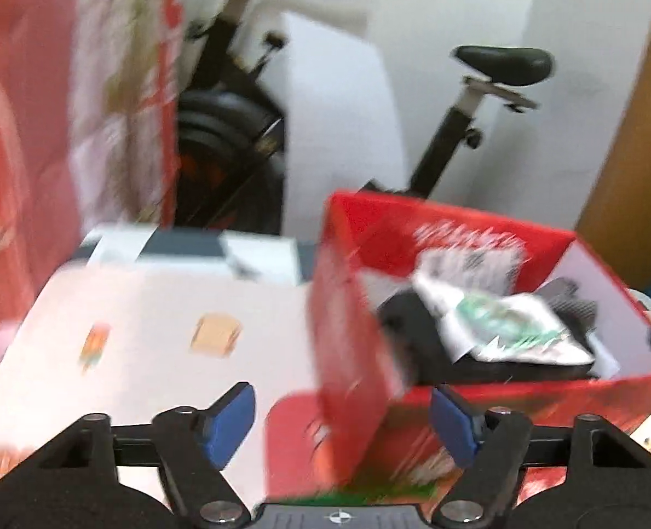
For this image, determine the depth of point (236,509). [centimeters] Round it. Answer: Estimated at 6 centimeters.
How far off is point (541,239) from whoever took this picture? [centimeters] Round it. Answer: Roughly 43 centimeters.
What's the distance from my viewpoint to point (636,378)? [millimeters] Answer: I'd estimate 230 millimeters.
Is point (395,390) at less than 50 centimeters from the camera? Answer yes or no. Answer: yes
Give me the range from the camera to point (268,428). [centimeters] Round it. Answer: Somewhere near 31 centimeters.
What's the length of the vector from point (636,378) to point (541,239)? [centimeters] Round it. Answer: I get 23 centimeters.
